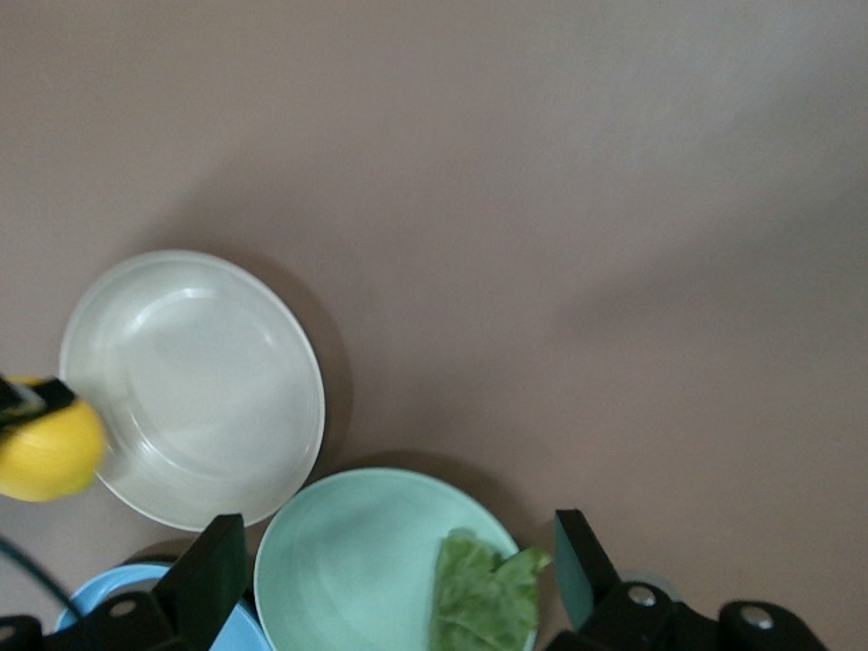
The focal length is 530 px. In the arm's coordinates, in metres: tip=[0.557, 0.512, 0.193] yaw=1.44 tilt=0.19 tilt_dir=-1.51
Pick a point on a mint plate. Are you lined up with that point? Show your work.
Mint plate: pixel (346, 556)
Going straight down, the gripper lands at: (470, 378)
Error right in the image: about -0.092 m
Error up in the image: about -0.138 m
Image right, in the arm's axes = (cos(yaw), sin(yaw)) = (cos(1.44), sin(1.44)) = (0.130, 0.991)
Image up, in the arm's axes = (-sin(yaw), cos(yaw)) = (-0.991, 0.130)
Move = error right * image right + error up * image up = -0.092 * (0.130, 0.991) + (-0.138) * (-0.991, 0.130) = (0.125, -0.109) m
Target = tip + move = (0.557, 0.512) + (0.125, -0.109) = (0.682, 0.403) m
Length of the move = sqrt(0.125^2 + (-0.109)^2) = 0.166 m
Lined up (within 0.02 m)? 0.166 >= 0.02, so no
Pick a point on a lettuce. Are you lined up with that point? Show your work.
Lettuce: pixel (482, 590)
Going straight down, the gripper lands at: (470, 378)
Error right in the image: about 0.009 m
Error up in the image: about -0.140 m
Image right, in the arm's axes = (cos(yaw), sin(yaw)) = (cos(1.44), sin(1.44)) = (0.130, 0.991)
Image up, in the arm's axes = (-sin(yaw), cos(yaw)) = (-0.991, 0.130)
Move = error right * image right + error up * image up = 0.009 * (0.130, 0.991) + (-0.140) * (-0.991, 0.130) = (0.140, -0.009) m
Target = tip + move = (0.557, 0.512) + (0.140, -0.009) = (0.697, 0.503) m
Length of the move = sqrt(0.140^2 + (-0.009)^2) = 0.140 m
Lined up (within 0.02 m)? 0.140 >= 0.02, so no
